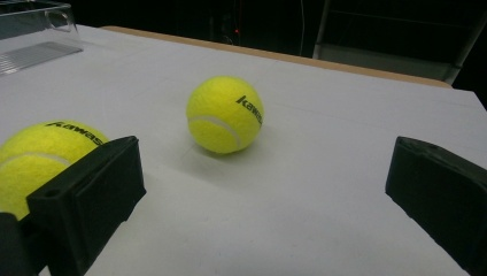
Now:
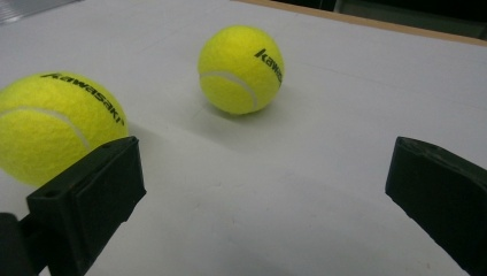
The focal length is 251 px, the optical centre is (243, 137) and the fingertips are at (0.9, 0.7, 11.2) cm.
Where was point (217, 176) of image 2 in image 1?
[204, 212]
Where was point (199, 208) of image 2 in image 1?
[187, 243]
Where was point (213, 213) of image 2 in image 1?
[199, 247]
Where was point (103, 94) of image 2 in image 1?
[101, 139]
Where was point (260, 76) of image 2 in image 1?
[241, 119]
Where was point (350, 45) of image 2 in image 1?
[325, 88]
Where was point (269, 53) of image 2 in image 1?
[249, 99]
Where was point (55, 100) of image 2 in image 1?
[58, 146]
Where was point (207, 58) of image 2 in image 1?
[194, 104]
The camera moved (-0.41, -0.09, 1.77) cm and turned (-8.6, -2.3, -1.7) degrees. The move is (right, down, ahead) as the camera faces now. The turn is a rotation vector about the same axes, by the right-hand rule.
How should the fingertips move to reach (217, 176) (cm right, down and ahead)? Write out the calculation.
Same point in image 1: (204, 212)
Lens distortion: small
With the camera's turn undone = (204, 212) rotated by (8.6, 2.3, 1.7) degrees = (214, 171)
Parallax in y = 171 - 176 = -5 px, too small to triangulate
Depth by eye: about 16.4 cm
Right of the camera = (x - centre x) * depth / focal length = (217 - 243) * 16.4 / 251 = -1.7 cm
Down from the camera = (y - centre y) * depth / focal length = (176 - 137) * 16.4 / 251 = 2.5 cm
Offset = (right, down, depth) - fingertips = (-1.7, 2.5, 16.4) - (0.9, 0.7, 11.2) = (-2.6, 1.8, 5.2) cm
Would the fingertips close on that exact spot? no
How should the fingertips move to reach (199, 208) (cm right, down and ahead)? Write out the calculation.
Same point in image 1: (187, 243)
Lens distortion: small
With the camera's turn undone = (187, 243) rotated by (8.6, 2.3, 1.7) degrees = (198, 199)
Parallax in y = 199 - 208 = -9 px, too small to triangulate
Depth by eye: about 14.8 cm
Right of the camera = (x - centre x) * depth / focal length = (199 - 243) * 14.8 / 251 = -2.6 cm
Down from the camera = (y - centre y) * depth / focal length = (208 - 137) * 14.8 / 251 = 4.2 cm
Offset = (right, down, depth) - fingertips = (-2.6, 4.2, 14.8) - (0.9, 0.7, 11.2) = (-3.5, 3.5, 3.6) cm
Would the fingertips close on that exact spot? no
